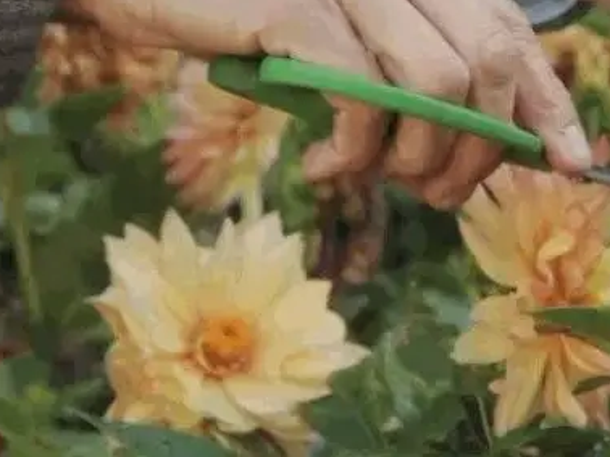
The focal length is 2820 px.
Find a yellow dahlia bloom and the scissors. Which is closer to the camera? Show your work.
Yellow dahlia bloom: pixel (221, 328), depth ≈ 95.1 cm
Scissors: pixel (315, 107), depth ≈ 86.1 cm
Compare the depths: 86.1 < 95.1
Closer to the camera: scissors
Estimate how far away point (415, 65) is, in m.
0.833
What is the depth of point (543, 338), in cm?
90.2
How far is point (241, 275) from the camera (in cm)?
96.2
